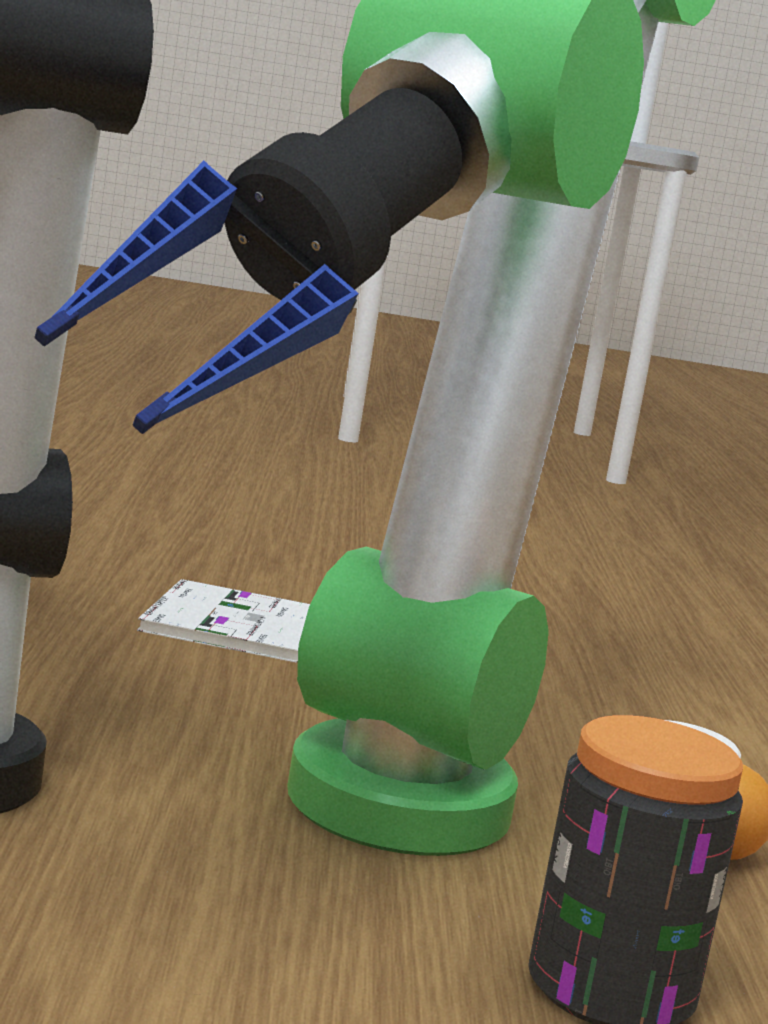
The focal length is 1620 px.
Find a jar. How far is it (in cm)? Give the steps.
Pixel: (636, 871)
Edges: (549, 856), (722, 890)
Span in the image = √((722 - 549)² + (890 - 856)²) = 176 px
Real span ≈ 8.7 cm
Distance from the camera = focal length × real span / span in the image = 1620 × 8.7 / 176 = 80.1 cm
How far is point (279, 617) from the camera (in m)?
1.35
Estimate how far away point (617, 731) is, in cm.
82.2
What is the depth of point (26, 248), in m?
0.84
